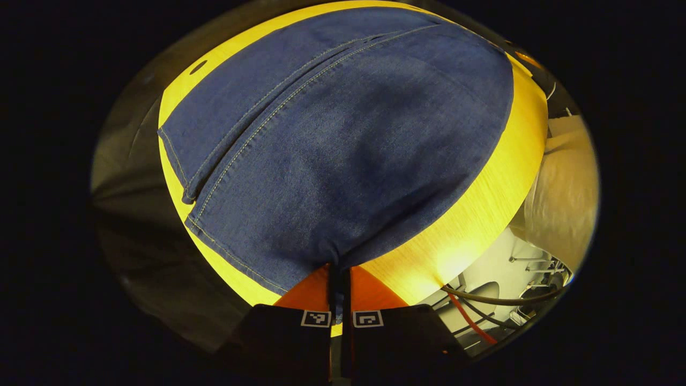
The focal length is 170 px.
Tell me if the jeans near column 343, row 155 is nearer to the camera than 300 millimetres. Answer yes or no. yes
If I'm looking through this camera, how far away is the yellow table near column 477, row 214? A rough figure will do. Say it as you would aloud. one hundred twelve millimetres
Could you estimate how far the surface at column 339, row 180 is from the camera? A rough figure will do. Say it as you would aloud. one hundred thirteen millimetres
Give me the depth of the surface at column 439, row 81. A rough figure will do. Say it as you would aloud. ninety-eight millimetres
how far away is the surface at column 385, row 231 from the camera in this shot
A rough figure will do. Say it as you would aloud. one hundred fifteen millimetres
